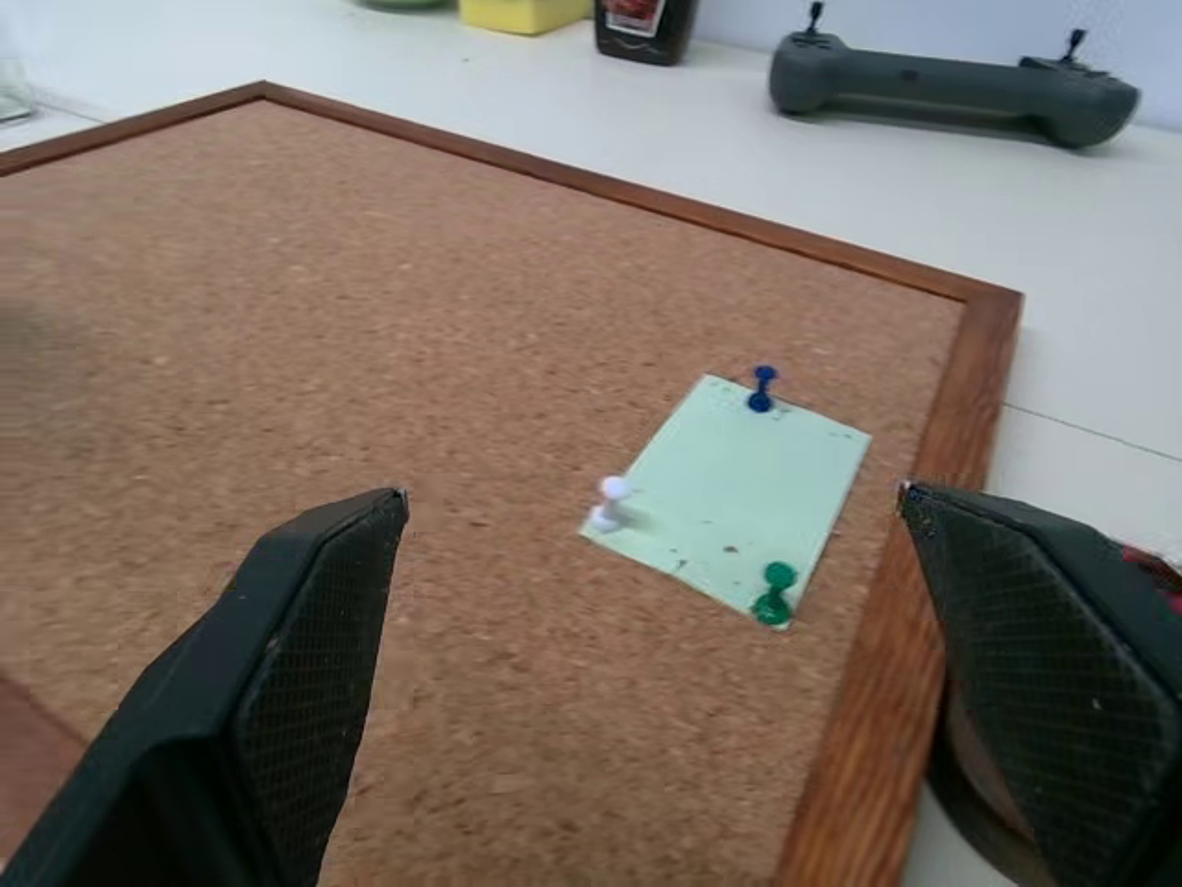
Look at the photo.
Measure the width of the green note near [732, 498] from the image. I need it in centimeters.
around 5.0 centimeters
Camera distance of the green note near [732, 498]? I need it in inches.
around 7.0 inches
